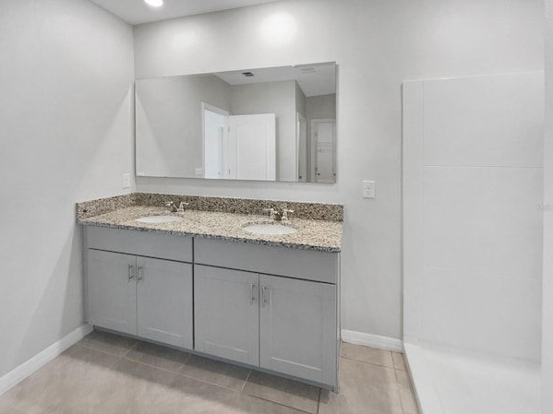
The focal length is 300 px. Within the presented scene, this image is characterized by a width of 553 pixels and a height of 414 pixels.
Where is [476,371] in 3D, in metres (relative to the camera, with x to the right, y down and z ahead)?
(1.18, 0.97, 1.78)

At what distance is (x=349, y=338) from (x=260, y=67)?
2.04m

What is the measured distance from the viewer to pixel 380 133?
1972 mm

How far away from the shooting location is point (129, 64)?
97.6 inches

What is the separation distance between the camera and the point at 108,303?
80.9 inches

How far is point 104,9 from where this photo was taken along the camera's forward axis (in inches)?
87.3

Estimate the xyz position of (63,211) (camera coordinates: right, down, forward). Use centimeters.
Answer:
(-140, 3, 198)

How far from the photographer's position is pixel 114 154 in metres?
2.36

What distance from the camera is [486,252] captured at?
183 cm

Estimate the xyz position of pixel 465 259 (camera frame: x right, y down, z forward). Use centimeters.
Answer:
(117, 33, 186)

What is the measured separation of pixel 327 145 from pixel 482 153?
92 centimetres

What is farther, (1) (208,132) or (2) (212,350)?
(1) (208,132)

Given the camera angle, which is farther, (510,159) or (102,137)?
(102,137)

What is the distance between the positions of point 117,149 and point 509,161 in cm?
269

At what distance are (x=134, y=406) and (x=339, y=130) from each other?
2002 mm

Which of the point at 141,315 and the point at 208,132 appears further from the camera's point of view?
the point at 208,132

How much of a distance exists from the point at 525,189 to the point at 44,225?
113 inches

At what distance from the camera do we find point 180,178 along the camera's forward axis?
2.47 metres

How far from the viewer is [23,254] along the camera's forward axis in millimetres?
1740

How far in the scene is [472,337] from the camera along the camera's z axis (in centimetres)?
188

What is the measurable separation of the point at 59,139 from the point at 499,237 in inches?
110
